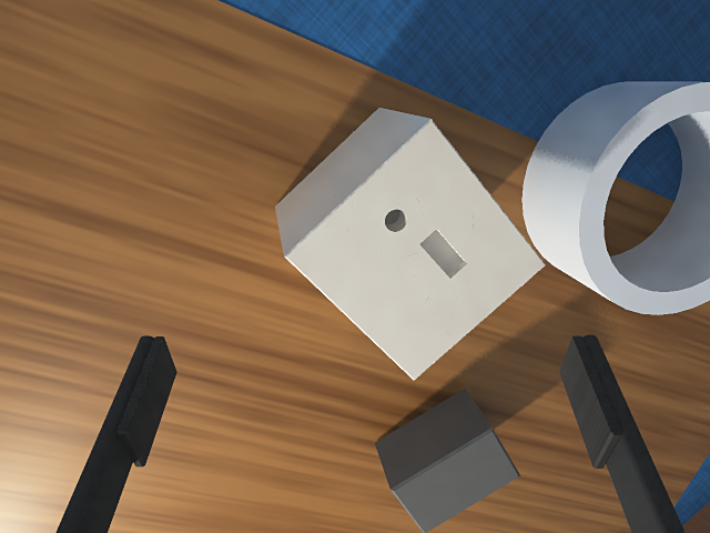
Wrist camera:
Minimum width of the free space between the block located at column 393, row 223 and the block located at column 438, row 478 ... 2.8 in
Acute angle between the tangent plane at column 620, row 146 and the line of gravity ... 90°
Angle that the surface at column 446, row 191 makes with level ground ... 0°
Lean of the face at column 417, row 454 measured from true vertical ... 0°
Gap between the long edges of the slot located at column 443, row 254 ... 0.3 in
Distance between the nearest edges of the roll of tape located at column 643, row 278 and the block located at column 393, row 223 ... 1.1 in
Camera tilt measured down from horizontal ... 68°
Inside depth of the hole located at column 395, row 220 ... 0.4 in
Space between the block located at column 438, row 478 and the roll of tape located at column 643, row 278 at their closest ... 3.1 in
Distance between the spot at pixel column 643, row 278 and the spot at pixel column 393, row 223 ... 5.5 in
